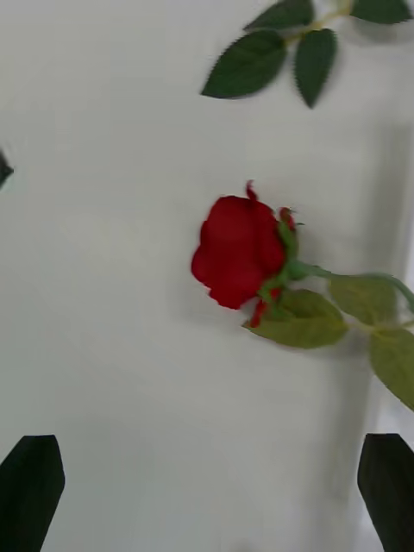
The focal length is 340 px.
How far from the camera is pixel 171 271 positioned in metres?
0.30

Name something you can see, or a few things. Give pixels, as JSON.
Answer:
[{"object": "red rose", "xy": [237, 249]}]

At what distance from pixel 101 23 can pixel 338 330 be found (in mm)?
367

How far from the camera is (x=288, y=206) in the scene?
26.9 cm

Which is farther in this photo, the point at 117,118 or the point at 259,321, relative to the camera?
the point at 117,118

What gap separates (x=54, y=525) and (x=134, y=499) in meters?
0.10

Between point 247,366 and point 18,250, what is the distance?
0.26 metres

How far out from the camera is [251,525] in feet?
0.87

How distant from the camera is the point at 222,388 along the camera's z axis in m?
0.28

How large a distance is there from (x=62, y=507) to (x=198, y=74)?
16.62 inches

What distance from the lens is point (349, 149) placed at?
25.6cm

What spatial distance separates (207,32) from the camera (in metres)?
0.30

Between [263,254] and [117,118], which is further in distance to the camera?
[117,118]

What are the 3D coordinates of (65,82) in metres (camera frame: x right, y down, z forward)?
(-0.142, -0.201, 0.347)

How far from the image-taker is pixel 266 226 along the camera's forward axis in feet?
0.76

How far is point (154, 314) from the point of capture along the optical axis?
0.30m

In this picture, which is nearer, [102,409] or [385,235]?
[385,235]

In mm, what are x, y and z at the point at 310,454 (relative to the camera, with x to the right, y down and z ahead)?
(81, 134, 253)
